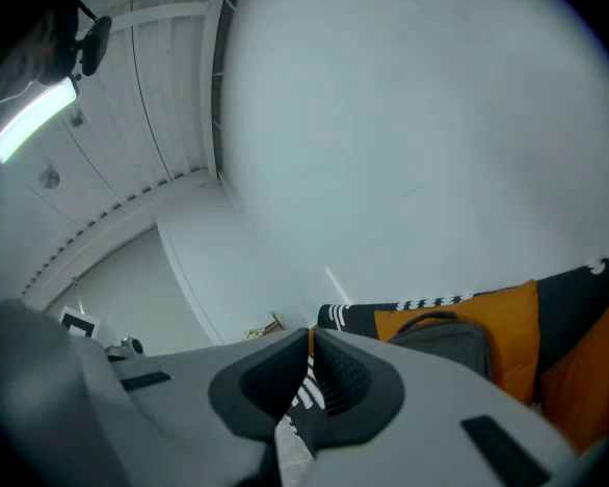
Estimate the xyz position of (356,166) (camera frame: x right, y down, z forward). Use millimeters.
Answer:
(176, -263, 489)

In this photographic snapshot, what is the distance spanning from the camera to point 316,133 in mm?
550

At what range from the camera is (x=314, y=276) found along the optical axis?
3.708 feet

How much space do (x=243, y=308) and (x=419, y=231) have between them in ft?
5.666

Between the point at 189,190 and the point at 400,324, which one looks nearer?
the point at 400,324

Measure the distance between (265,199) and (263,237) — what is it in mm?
554

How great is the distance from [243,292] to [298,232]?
1.083m

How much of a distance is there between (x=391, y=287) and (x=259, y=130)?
3.674 ft

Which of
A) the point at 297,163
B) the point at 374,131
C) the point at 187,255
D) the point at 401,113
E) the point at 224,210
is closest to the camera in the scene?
the point at 401,113

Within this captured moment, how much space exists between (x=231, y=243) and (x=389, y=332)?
1756mm

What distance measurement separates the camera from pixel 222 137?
1.401 m

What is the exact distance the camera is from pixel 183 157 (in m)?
1.481

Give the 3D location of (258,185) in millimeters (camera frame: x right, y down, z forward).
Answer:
(-368, -463, 1189)

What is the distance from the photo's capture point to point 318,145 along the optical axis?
572mm

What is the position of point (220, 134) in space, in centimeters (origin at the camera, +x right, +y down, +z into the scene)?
(-91.0, -118.6, 141.0)

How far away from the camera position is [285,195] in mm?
944

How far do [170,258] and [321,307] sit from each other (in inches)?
67.52

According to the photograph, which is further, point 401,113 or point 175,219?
point 175,219

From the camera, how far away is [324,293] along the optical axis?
44.11 inches

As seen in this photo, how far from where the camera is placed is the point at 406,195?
0.399 m

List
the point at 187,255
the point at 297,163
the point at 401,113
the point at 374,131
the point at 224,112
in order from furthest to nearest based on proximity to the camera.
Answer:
the point at 187,255 > the point at 224,112 > the point at 297,163 > the point at 374,131 > the point at 401,113

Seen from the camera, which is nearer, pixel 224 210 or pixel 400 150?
pixel 400 150

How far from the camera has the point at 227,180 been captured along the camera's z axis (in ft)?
6.151
